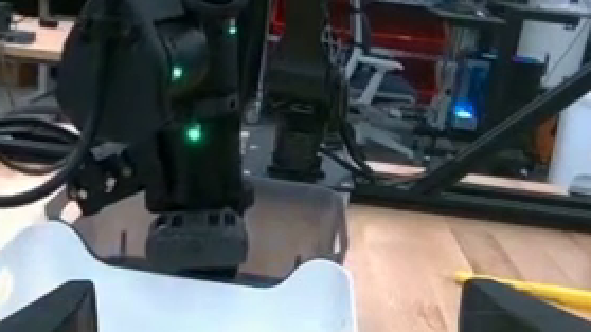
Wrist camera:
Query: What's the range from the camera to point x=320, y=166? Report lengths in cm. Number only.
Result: 79.5
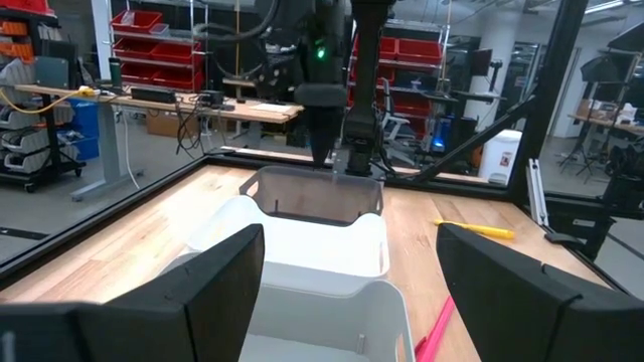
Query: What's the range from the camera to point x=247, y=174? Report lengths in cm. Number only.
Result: 74.9
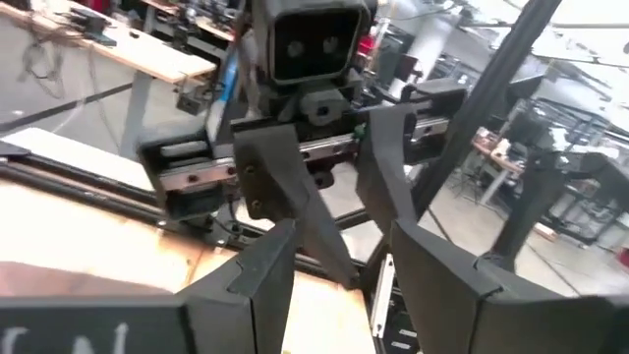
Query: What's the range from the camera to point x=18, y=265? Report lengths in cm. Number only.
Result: 34.9
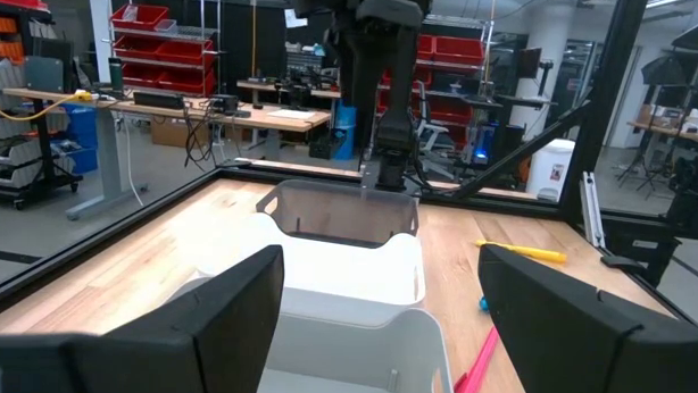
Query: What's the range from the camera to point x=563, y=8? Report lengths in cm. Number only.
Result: 430.1
